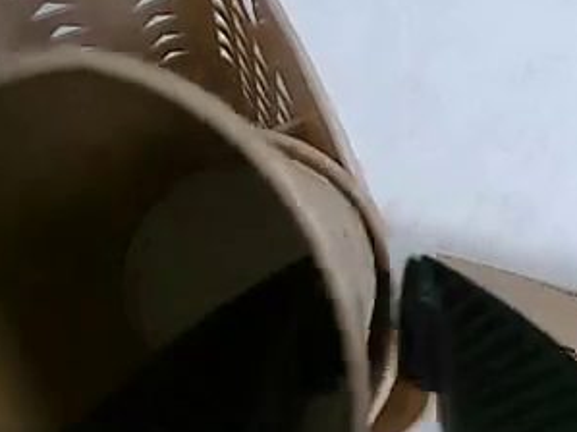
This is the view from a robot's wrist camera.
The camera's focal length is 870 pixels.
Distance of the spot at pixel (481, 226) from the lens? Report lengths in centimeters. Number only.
33.4
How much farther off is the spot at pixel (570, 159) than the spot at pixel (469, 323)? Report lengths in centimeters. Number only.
21.7
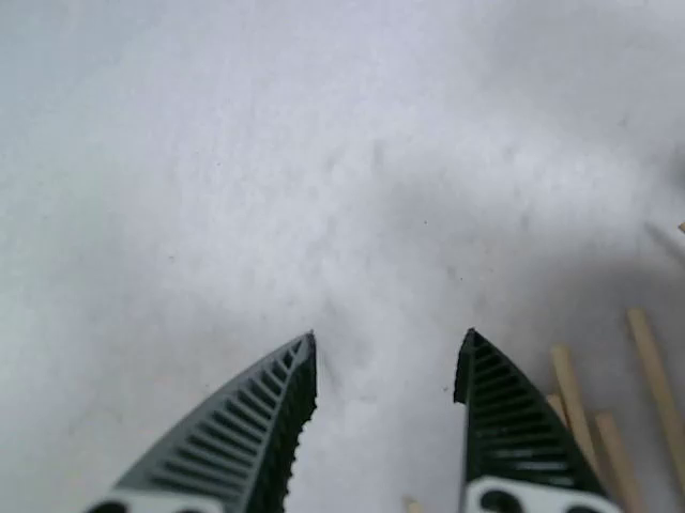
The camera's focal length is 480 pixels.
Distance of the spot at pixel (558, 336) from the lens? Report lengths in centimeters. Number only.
17.3
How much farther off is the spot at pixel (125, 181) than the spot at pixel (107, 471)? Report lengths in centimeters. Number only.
4.3
